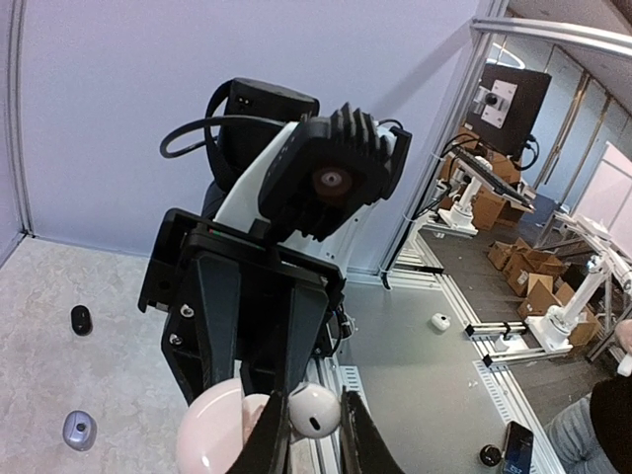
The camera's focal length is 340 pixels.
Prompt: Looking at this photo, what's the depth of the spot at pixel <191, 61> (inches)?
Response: 23 in.

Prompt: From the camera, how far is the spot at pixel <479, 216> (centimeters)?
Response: 380 cm.

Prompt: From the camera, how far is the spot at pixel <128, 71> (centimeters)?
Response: 57 cm.

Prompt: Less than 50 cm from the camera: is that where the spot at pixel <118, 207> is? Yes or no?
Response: No.

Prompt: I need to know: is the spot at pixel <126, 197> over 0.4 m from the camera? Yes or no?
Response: Yes.

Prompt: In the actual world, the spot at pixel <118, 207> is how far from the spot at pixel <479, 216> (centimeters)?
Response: 397 cm.

